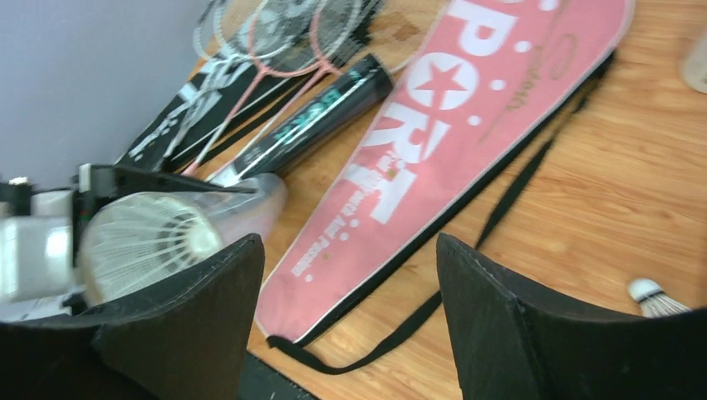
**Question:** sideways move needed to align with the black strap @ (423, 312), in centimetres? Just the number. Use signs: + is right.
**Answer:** 9.8

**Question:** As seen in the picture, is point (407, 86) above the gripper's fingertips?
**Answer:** yes

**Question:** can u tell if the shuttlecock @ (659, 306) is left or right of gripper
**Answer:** right

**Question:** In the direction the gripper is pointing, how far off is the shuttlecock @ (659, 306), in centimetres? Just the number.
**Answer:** 6.4

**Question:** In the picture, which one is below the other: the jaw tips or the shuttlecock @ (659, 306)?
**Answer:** the shuttlecock @ (659, 306)

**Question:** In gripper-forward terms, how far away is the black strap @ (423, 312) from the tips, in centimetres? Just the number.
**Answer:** 9.5

